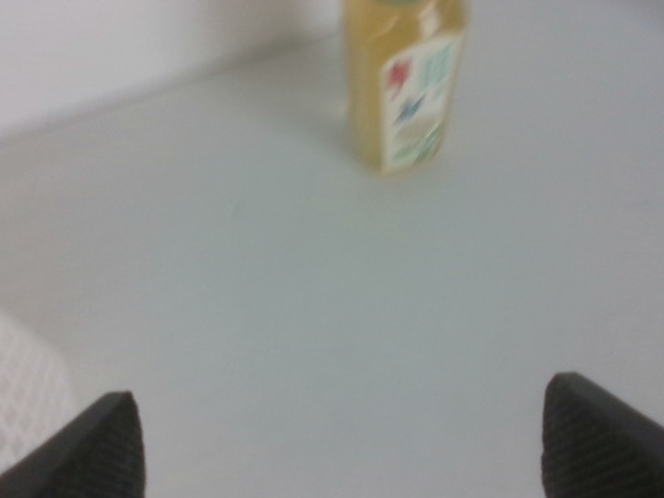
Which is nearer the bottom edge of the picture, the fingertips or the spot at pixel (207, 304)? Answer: the fingertips
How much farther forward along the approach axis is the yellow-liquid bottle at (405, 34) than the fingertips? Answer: roughly 27.4 cm
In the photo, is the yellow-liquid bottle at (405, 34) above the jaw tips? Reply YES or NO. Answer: YES
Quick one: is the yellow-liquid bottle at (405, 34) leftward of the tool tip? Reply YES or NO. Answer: NO
